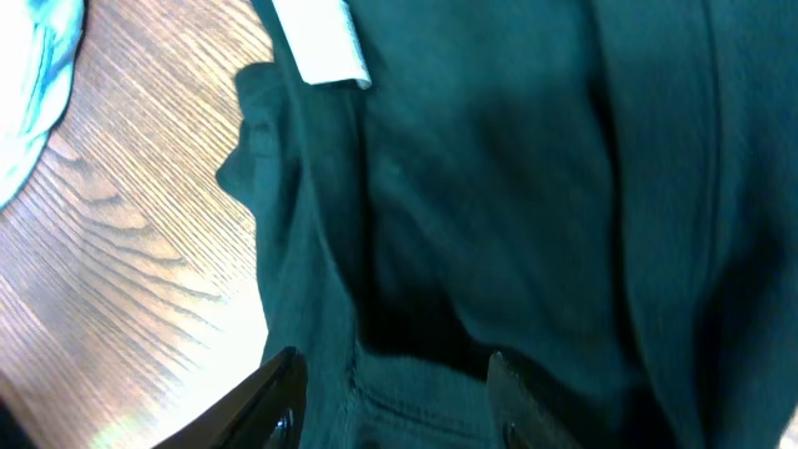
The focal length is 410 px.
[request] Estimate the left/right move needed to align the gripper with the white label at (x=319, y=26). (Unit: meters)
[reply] left 0.032 meters
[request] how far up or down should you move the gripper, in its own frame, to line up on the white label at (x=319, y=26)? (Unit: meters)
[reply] up 0.076 meters
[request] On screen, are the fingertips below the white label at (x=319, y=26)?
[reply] yep
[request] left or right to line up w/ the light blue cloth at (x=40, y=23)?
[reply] left
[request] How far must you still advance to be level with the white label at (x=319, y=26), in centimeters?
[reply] roughly 11.4 centimeters
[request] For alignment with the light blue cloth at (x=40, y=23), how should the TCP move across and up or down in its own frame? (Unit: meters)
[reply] left 0.204 meters, up 0.080 meters
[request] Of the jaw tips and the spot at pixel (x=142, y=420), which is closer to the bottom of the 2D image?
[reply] the spot at pixel (x=142, y=420)
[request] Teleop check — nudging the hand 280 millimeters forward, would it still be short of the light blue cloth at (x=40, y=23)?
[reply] nope
